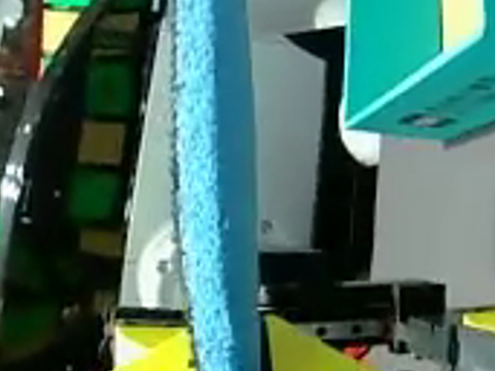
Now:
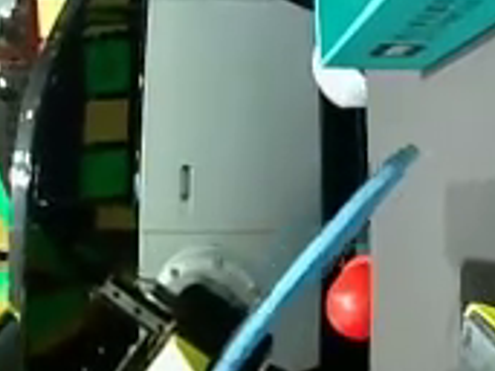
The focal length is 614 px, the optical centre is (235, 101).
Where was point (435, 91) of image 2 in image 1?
[457, 164]
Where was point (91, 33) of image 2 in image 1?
[97, 54]
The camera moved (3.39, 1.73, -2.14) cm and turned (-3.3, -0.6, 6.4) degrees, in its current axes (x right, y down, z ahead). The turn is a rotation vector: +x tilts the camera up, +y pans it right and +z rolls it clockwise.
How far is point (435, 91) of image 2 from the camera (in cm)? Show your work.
In image 1: (457, 164)
Lens distortion: too large to triangulate
Depth by eye: about 73.8 cm
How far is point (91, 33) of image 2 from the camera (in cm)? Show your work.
In image 1: (97, 54)
Lens distortion: small
Without the rotation = (97, 54) rotated by (3.3, 0.6, -6.4) degrees = (97, 34)
Shift in x = 97 - 91 = 6 px, too small to triangulate
Depth by eye: about 276.0 cm
